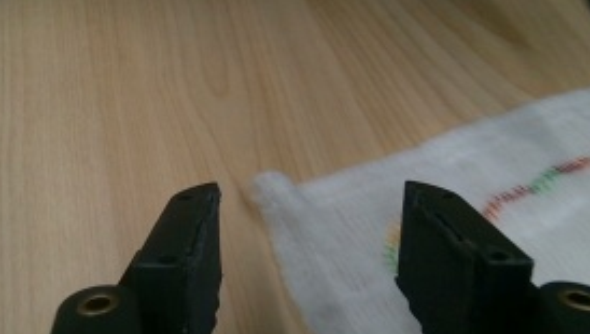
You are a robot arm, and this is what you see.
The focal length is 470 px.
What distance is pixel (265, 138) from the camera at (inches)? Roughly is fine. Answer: About 6 in.
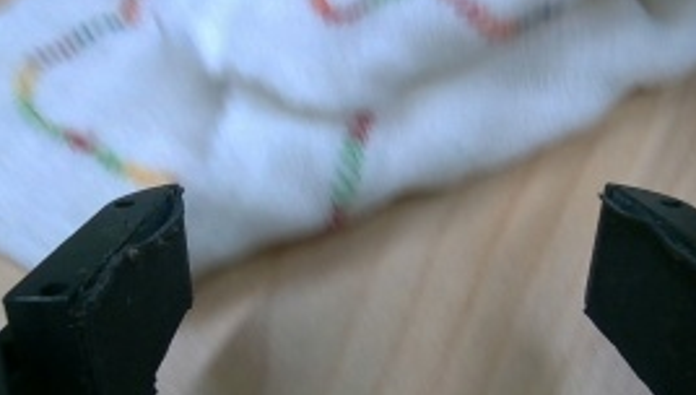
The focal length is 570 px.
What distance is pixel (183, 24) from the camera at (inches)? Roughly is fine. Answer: About 5 in.
